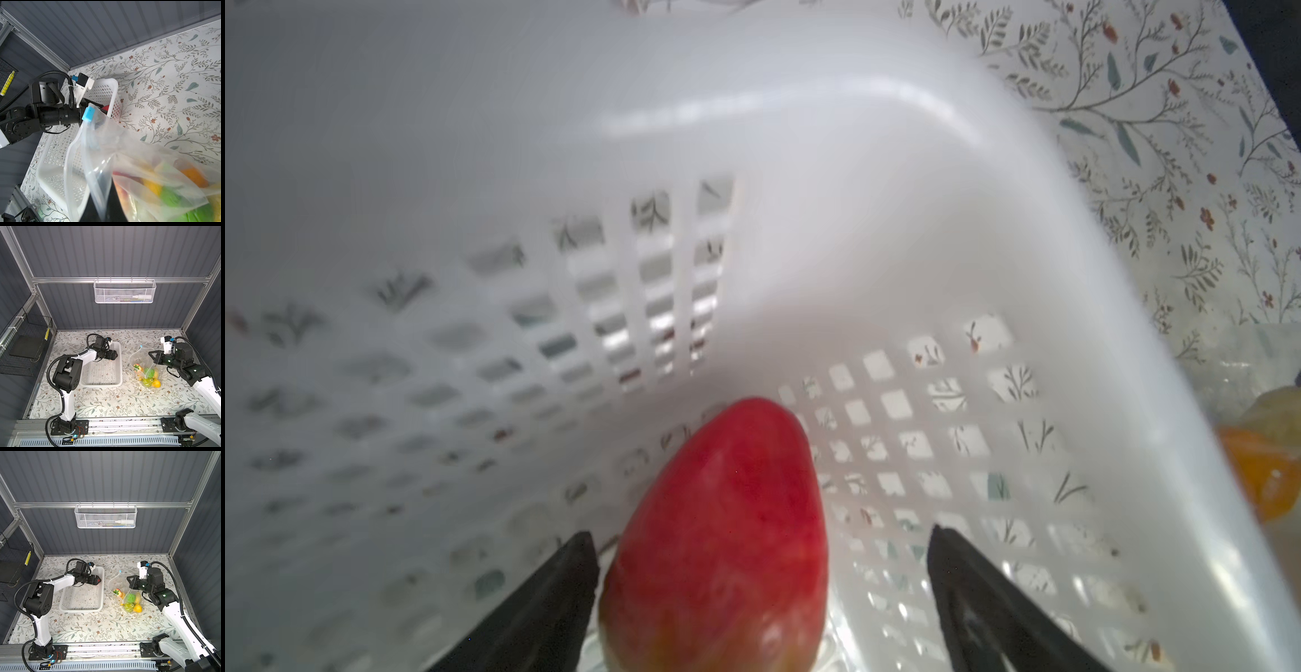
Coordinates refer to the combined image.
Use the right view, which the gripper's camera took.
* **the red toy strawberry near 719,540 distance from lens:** 9 centimeters
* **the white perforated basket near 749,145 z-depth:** 5 centimeters
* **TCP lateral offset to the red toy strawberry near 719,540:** left 1 centimeter
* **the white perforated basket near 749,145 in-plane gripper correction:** left 0 centimeters; up 9 centimeters
